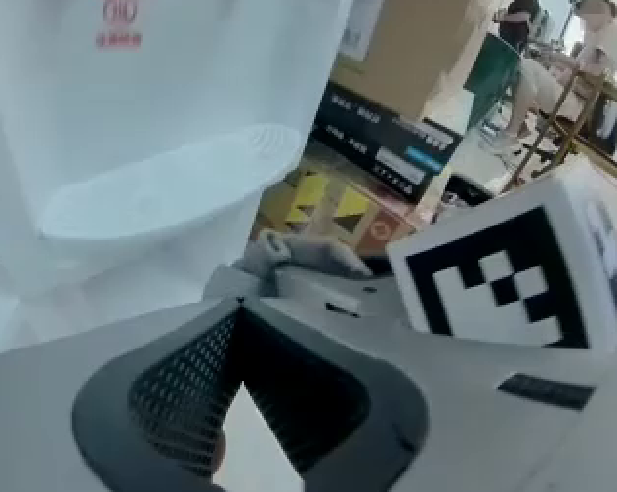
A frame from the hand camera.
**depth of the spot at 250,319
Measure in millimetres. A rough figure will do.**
103 mm

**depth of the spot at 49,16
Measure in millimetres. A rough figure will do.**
71 mm

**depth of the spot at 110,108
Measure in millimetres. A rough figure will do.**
136 mm

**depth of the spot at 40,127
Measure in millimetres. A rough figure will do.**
105 mm

